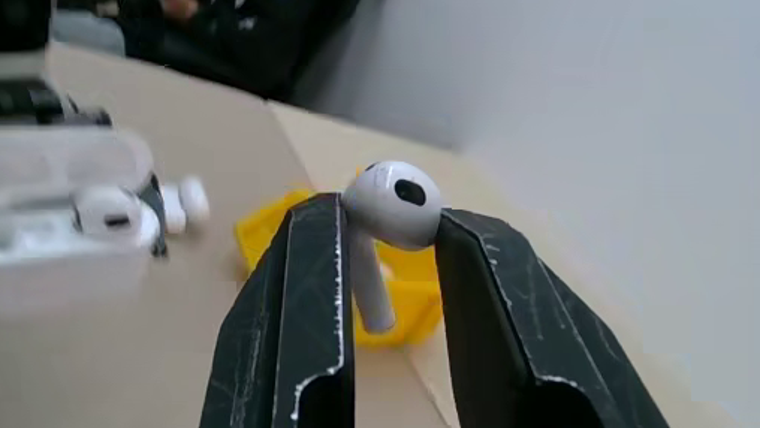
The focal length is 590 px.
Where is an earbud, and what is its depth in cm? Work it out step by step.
Location: (108, 211)
Endpoints: (75, 211), (141, 211)
Apparent size = 141 - 75 = 66 px
Actual size ≈ 1.7 cm
Distance = focal length · actual size / apparent size = 590 · 1.7 / 66 = 15.2 cm
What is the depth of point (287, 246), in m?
0.076
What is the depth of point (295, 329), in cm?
6.2
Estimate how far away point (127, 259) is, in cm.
16.6
